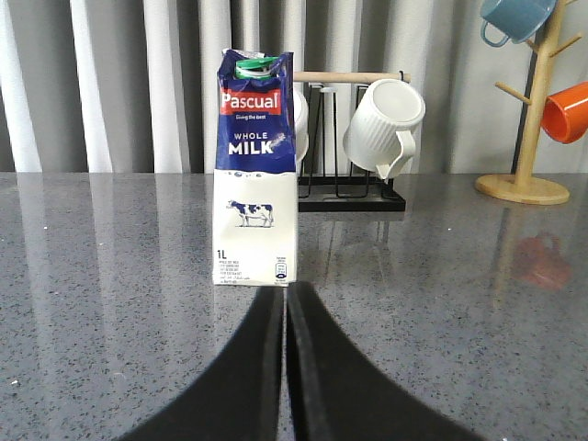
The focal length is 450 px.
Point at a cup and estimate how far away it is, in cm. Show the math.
Location: (378, 140)
Endpoints: (366, 169), (408, 85)
Size in the image = sqrt((408 - 366)^2 + (169 - 85)^2) = 94 px
Actual size ≈ 11.7 cm
Distance = focal length * actual size / size in the image = 450 * 11.7 / 94 = 56.0 cm
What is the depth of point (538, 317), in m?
0.372
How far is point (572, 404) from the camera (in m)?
0.279
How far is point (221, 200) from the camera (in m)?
0.368
